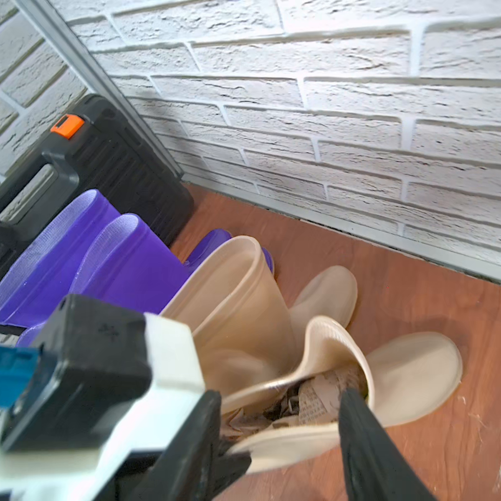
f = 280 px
To center on the beige boot near x=413, y=369, the arm must translate right.
The camera depth at the beige boot near x=413, y=369 is 35 centimetres.
